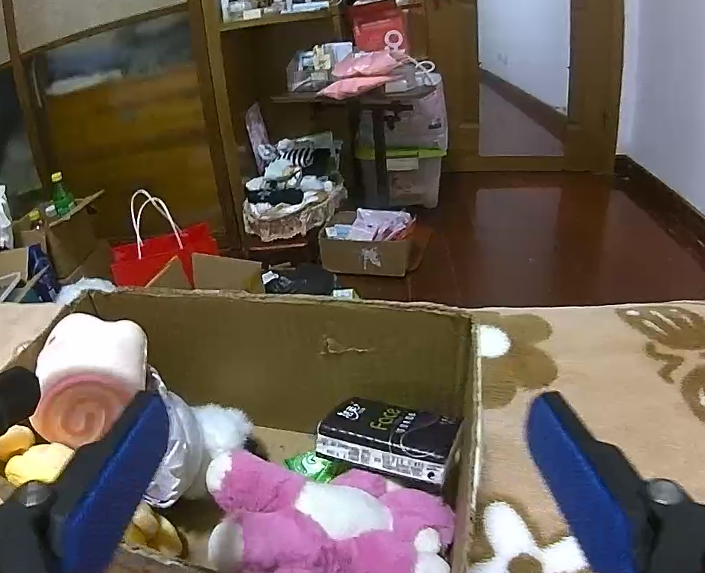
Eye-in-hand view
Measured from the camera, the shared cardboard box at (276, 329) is 0.246 m away.
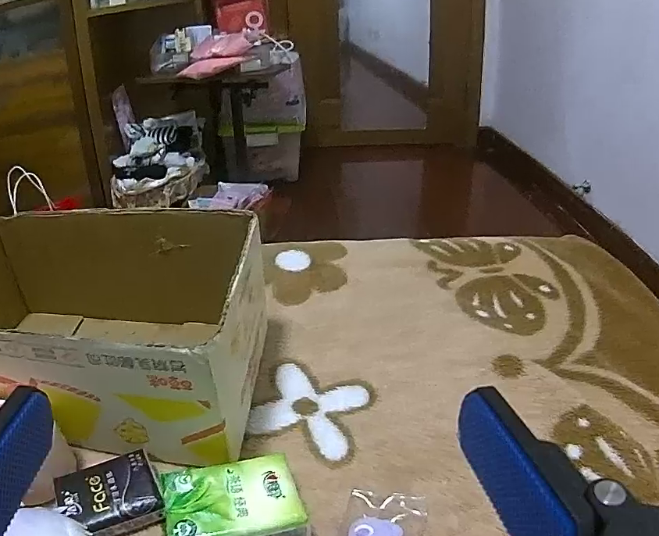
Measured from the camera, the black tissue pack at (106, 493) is 0.237 m away.
